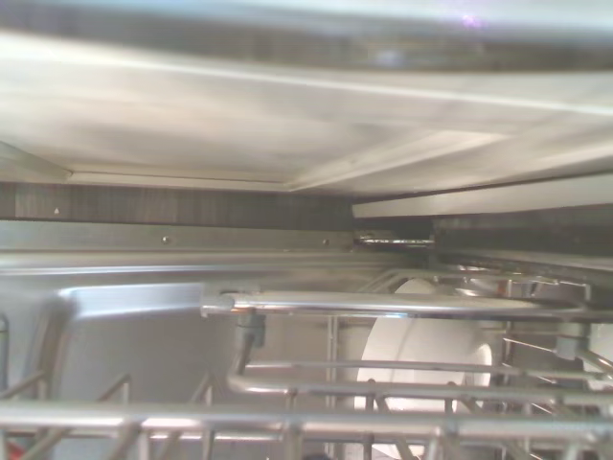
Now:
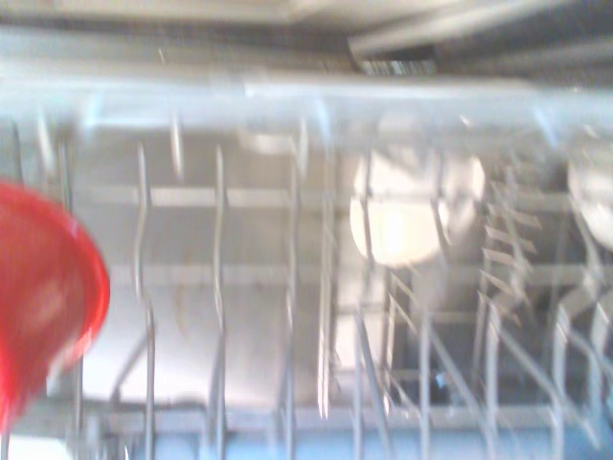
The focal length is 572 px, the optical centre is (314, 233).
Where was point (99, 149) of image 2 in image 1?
[92, 330]
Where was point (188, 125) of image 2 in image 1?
[185, 302]
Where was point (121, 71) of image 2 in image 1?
[120, 255]
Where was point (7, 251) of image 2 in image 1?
out of view
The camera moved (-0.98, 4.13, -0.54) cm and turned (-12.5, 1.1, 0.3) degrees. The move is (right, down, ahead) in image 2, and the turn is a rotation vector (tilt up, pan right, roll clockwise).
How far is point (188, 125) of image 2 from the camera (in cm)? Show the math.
Match in image 1: (185, 302)
Lens distortion: small
Corrected for the turn = (185, 302) rotated by (12.5, -1.1, -0.3) degrees = (174, 177)
Shift in y = 177 − 125 = 52 px
Pixels from centre = 177 − 233 = -56 px
Depth = (focal length × move down − pixels from centre × move ahead) / shift = (572 × 4.13 − (-56) × (-0.54)) / 52 = (2362.36 − 30.24) / 52 = 2332.12 / 52 = 44.8 cm
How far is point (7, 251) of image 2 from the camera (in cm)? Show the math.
Match in image 1: out of view, so can't triangulate
Depth by eye ≈ 18.6 cm
